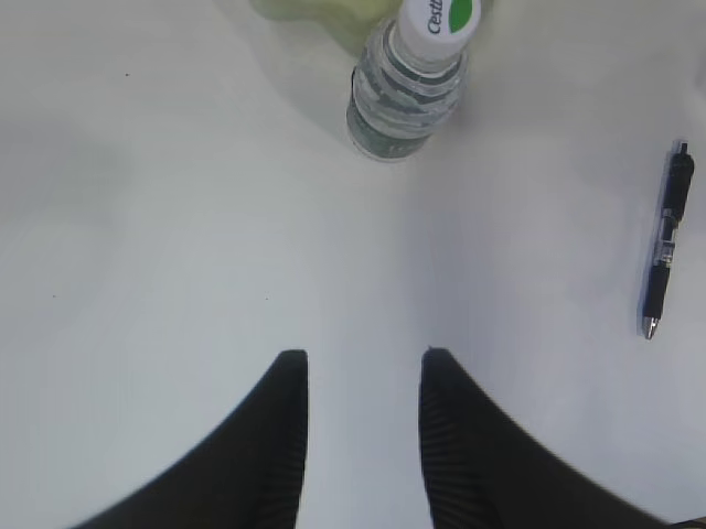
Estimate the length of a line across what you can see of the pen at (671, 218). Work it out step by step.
Physical span ≈ 14.9 cm
Edges: (649, 339), (686, 143)
Span in the image = √((686 − 649)² + (339 − 143)²) = 199 px
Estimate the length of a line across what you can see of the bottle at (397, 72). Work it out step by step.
Physical span ≈ 5.7 cm
Edges: (358, 63), (462, 88)
Span in the image = √((462 − 358)² + (88 − 63)²) = 107 px
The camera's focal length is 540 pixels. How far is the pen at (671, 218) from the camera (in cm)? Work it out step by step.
Distance from the camera = focal length × physical span ÷ span in the image = 540 × 14.9 ÷ 199 = 40.4 cm
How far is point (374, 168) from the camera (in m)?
0.396
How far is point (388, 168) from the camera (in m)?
0.397
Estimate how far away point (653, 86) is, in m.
0.412
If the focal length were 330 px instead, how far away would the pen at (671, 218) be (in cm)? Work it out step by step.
Distance from the camera = focal length × physical span ÷ span in the image = 330 × 14.9 ÷ 199 = 24.7 cm
